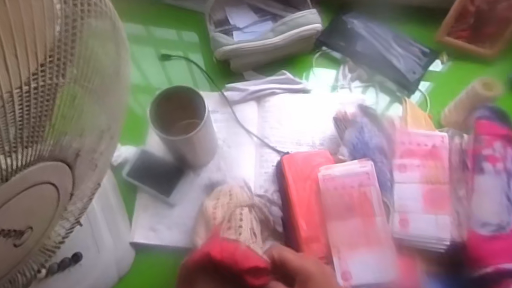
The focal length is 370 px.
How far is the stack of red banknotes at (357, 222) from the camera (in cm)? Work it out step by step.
Endpoints: (344, 162), (369, 285)
True size ≈ 18.9 cm
Apparent size = √((369 − 344)² + (285 − 162)²) = 126 px
Distance from the camera = focal length × true size ÷ apparent size = 370 × 18.9 ÷ 126 = 55.5 cm
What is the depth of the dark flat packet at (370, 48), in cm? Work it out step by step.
Endpoints: (329, 22), (425, 74)
True size ≈ 22.2 cm
Apparent size = √((425 − 329)² + (74 − 22)²) = 109 px
Distance from the camera = focal length × true size ÷ apparent size = 370 × 22.2 ÷ 109 = 75.4 cm
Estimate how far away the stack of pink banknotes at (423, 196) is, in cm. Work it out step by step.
Endpoints: (425, 130), (423, 249)
True size ≈ 18.2 cm
Apparent size = √((425 − 423)² + (249 − 130)²) = 119 px
Distance from the camera = focal length × true size ÷ apparent size = 370 × 18.2 ÷ 119 = 56.6 cm
